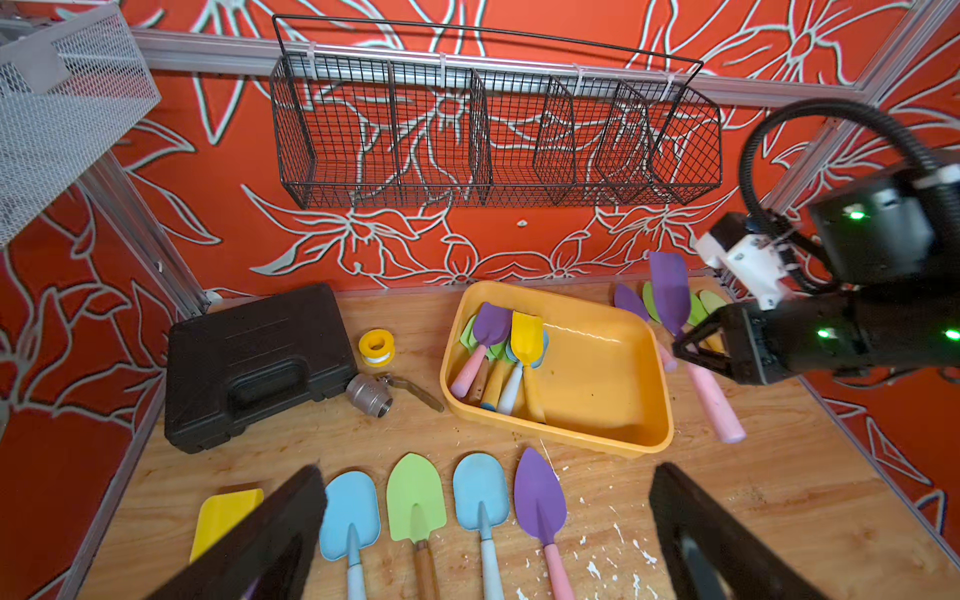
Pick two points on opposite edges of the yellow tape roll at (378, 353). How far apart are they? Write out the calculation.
Actual size ~ 6.2 cm
Opposite edges: (374, 329), (379, 366)
Apparent size = sqrt((379 - 374)**2 + (366 - 329)**2) = 37 px
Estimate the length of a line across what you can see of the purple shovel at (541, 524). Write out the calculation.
Actual size ~ 5.9 cm
Opposite edges: (521, 526), (564, 522)
Apparent size = sqrt((564 - 521)**2 + (526 - 522)**2) = 43 px
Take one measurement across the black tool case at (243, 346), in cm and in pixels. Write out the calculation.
Actual size ~ 18.1 cm
Opposite edges: (231, 308), (266, 417)
Apparent size = sqrt((266 - 231)**2 + (417 - 308)**2) = 114 px
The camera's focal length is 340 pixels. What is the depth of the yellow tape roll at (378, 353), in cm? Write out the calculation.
Distance = focal length * actual size / apparent size = 340 * 6.2 / 37 = 57.0 cm
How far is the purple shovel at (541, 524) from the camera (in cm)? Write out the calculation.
Distance = focal length * actual size / apparent size = 340 * 5.9 / 43 = 46.7 cm
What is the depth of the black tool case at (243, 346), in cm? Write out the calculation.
Distance = focal length * actual size / apparent size = 340 * 18.1 / 114 = 54.0 cm
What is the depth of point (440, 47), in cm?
44.2
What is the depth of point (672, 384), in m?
0.625
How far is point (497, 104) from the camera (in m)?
0.512
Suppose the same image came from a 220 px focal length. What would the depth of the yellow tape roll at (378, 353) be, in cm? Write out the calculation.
Distance = focal length * actual size / apparent size = 220 * 6.2 / 37 = 36.9 cm
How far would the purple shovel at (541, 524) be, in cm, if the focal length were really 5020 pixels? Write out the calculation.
Distance = focal length * actual size / apparent size = 5020 * 5.9 / 43 = 688.8 cm
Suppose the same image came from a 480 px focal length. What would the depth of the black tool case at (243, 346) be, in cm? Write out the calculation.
Distance = focal length * actual size / apparent size = 480 * 18.1 / 114 = 76.2 cm
